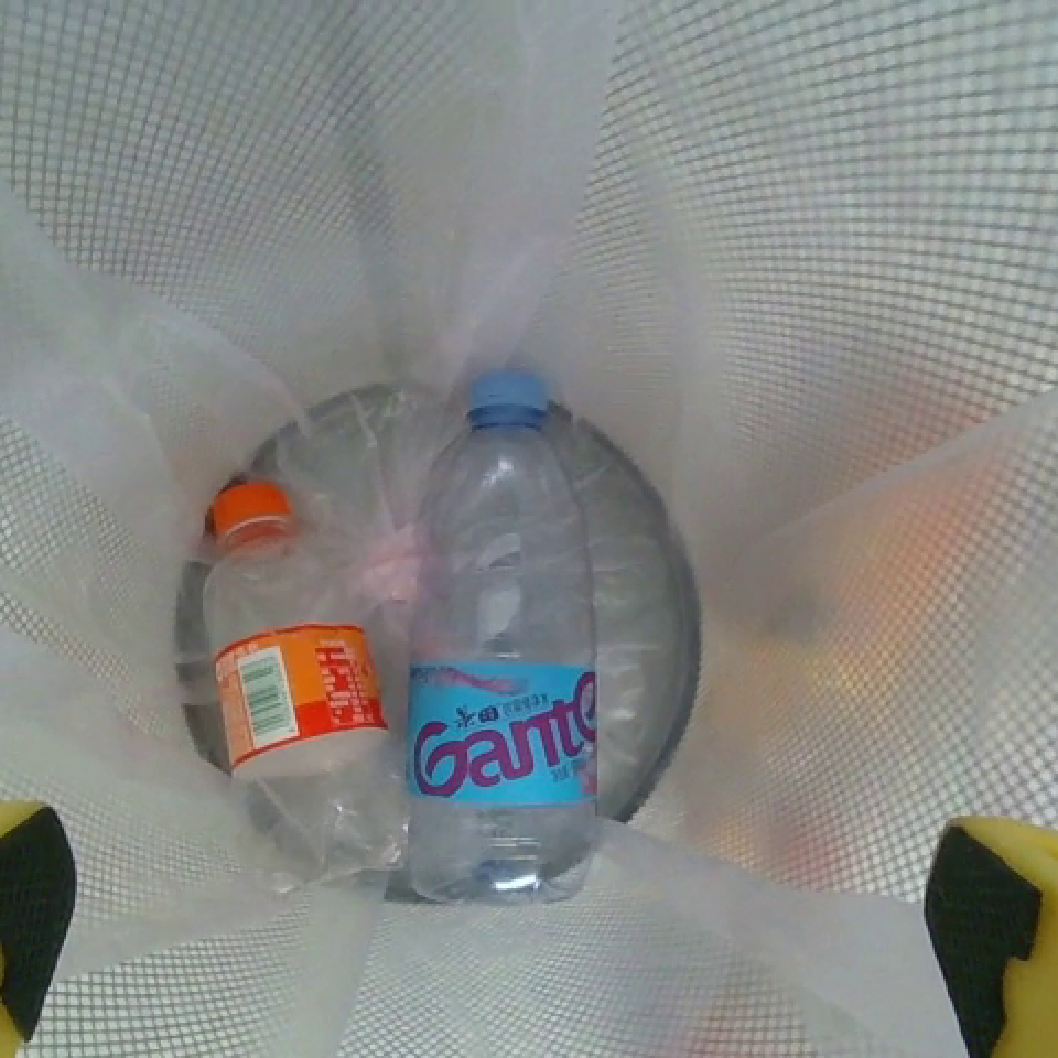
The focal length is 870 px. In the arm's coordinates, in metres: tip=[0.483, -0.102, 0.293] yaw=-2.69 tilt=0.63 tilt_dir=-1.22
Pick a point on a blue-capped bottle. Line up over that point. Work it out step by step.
Blue-capped bottle: at (503, 706)
Where the gripper would land: (452, 739)
Offset right in the picture ≈ 0.018 m
Offset up in the picture ≈ 0.011 m
Picture right, in the arm's axes = (cos(yaw), sin(yaw)) = (cos(-2.69), sin(-2.69)) = (-0.900, -0.436)
Picture up, in the arm's axes = (-sin(yaw), cos(yaw)) = (0.436, -0.900)
Move = offset right × picture right + offset up × picture up = 0.018 × (-0.900, -0.436) + 0.011 × (0.436, -0.900) = (-0.011, -0.018) m
New position = tip + move = (0.483, -0.102) + (-0.011, -0.018) = (0.472, -0.120) m
Distance to move = √((-0.011)² + (-0.018)²) = 0.021 m
Lined up to begin with (within 0.02 m)? 0.021 ≥ 0.02, so no
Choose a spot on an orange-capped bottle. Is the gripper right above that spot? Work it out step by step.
Orange-capped bottle: at (292, 695)
Where the gripper would land: (452, 739)
Offset right in the picture ≈ -0.056 m
Offset up in the picture ≈ 0.015 m
Picture right, in the arm's axes = (cos(yaw), sin(yaw)) = (cos(-2.69), sin(-2.69)) = (-0.900, -0.436)
Picture up, in the arm's axes = (-sin(yaw), cos(yaw)) = (0.436, -0.900)
Move = offset right × picture right + offset up × picture up = -0.056 × (-0.900, -0.436) + 0.015 × (0.436, -0.900) = (0.057, 0.011) m
New position = tip + move = (0.483, -0.102) + (0.057, 0.011) = (0.540, -0.091) m
Distance to move = √(0.057² + 0.011²) = 0.058 m
Lined up (within 0.02 m)? 0.058 ≥ 0.02, so no
